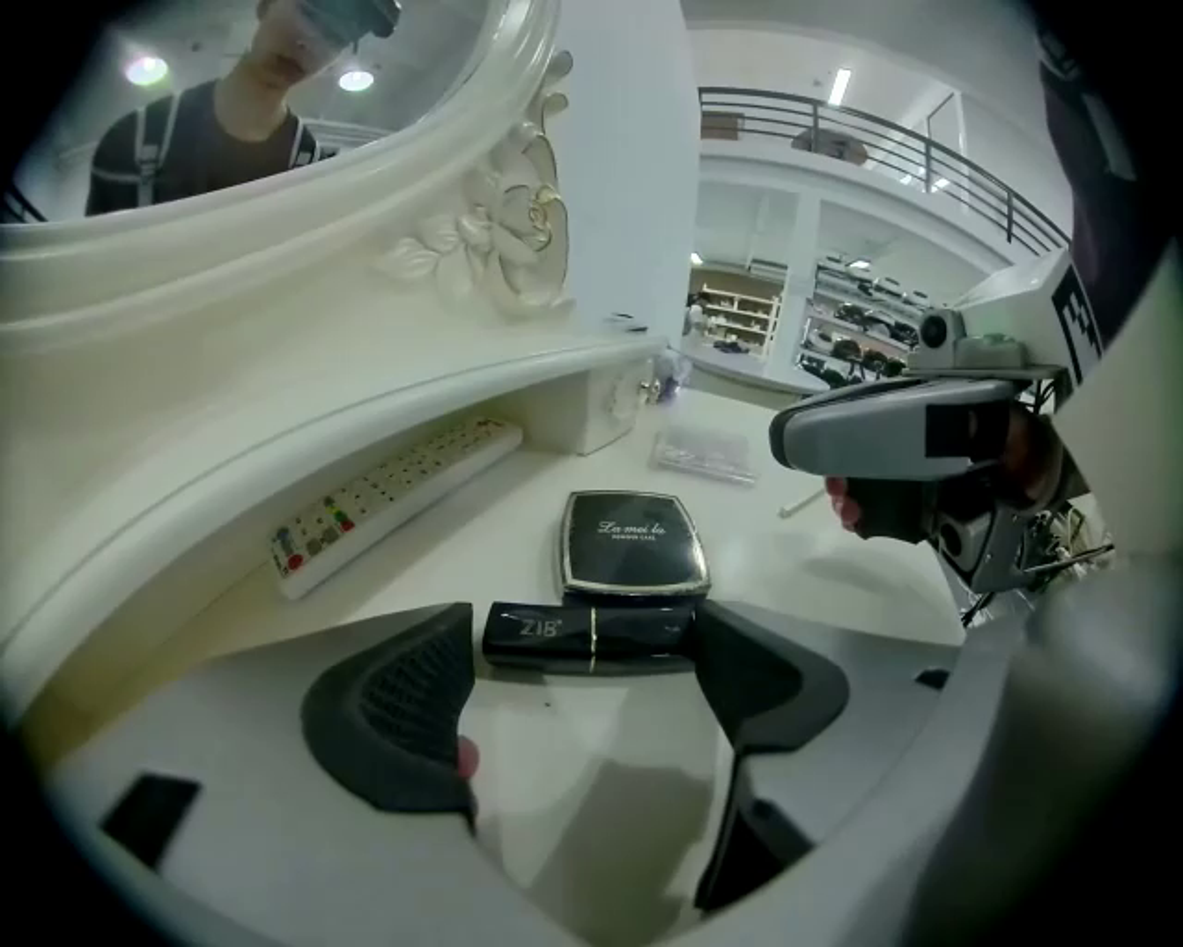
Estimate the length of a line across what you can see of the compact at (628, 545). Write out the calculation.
Real size ~ 6.6 cm
Edge pixels: (561, 545), (701, 545)
Size in the image = 701 - 561 = 140 px
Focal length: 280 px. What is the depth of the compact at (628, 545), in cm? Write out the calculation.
Depth = focal length * real size / size in the image = 280 * 6.6 / 140 = 13.2 cm
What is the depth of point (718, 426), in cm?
30.3
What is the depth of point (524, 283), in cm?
24.0
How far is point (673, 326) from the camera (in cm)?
115.2
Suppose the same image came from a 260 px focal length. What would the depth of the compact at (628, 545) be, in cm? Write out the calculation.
Depth = focal length * real size / size in the image = 260 * 6.6 / 140 = 12.3 cm
